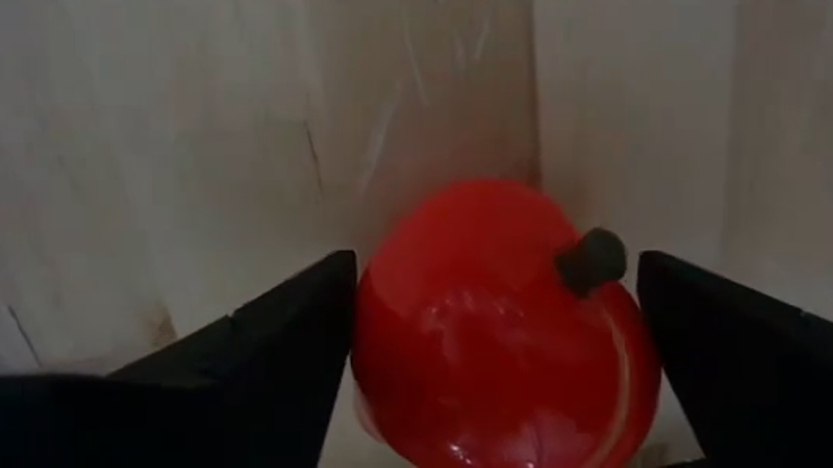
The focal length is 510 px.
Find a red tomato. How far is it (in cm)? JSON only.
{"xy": [500, 327], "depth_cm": 8.1}
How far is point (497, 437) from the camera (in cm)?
8.1
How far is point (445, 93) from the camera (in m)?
0.109
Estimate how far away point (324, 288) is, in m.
0.087
